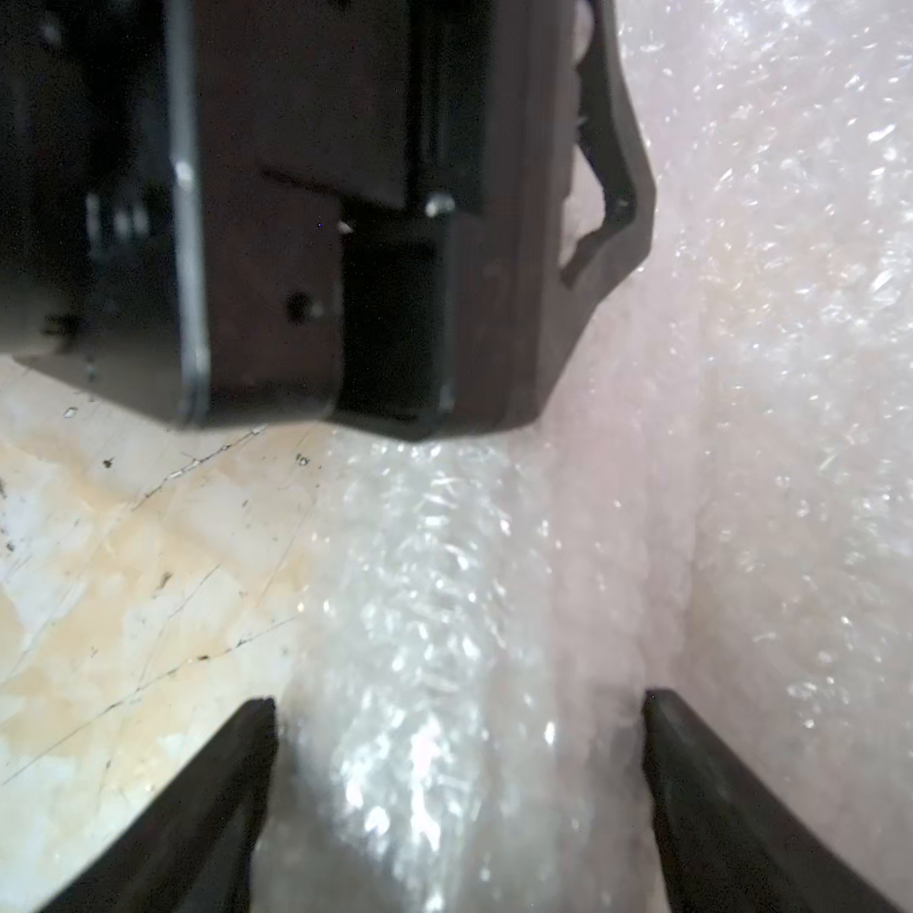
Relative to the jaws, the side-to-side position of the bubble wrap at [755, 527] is 8.6 cm to the right.
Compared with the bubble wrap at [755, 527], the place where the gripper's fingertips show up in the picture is lower.
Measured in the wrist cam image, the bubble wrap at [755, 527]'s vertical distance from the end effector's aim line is 0.3 cm up.
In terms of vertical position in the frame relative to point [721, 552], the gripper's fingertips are further down.
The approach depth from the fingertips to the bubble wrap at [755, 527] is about 6.1 cm.
